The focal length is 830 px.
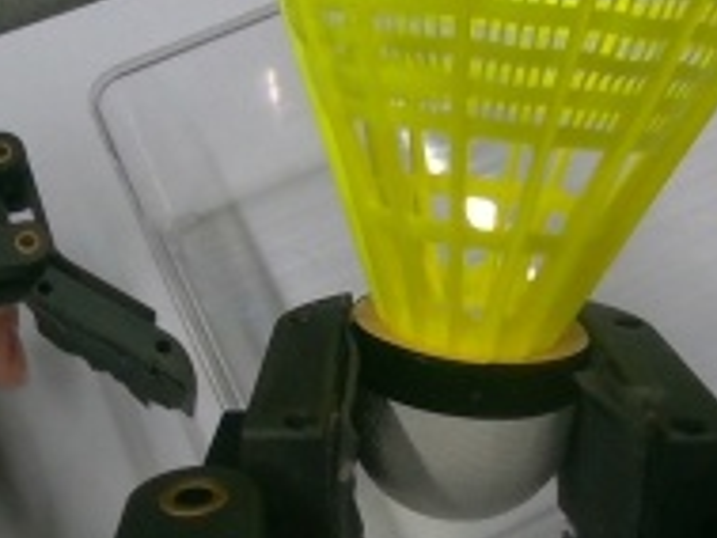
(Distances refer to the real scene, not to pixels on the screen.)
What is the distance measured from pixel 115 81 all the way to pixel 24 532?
0.172 meters

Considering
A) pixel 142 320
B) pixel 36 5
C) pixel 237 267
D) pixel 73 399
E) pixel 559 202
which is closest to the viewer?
pixel 559 202

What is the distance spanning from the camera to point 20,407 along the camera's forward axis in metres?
0.265

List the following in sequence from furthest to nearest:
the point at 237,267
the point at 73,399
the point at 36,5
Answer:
the point at 36,5
the point at 237,267
the point at 73,399

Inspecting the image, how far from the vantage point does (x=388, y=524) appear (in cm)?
24.5

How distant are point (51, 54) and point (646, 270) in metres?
0.240

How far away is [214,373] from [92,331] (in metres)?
0.108

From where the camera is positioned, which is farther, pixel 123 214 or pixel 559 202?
pixel 123 214

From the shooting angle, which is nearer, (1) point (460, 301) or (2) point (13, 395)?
(1) point (460, 301)

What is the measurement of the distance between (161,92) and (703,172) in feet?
0.671

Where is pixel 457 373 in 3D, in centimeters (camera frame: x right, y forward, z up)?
(0.9, 7.6, -1.0)

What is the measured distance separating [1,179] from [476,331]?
0.134 meters

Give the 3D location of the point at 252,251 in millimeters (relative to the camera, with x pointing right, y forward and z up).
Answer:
(-37, 289, 6)

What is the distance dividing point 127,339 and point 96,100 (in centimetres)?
18.4

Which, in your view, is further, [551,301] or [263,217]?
[263,217]

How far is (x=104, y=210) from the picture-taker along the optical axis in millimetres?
299

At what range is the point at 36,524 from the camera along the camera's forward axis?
0.248 metres

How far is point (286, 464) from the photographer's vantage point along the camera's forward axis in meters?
0.065

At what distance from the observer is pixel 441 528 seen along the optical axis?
0.244 metres

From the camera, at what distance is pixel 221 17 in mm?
339

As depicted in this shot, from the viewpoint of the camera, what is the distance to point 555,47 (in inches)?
2.28

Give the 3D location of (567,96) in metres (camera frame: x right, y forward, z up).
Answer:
(0.015, 0.060, 0.012)

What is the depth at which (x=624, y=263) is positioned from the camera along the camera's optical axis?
11.15 inches
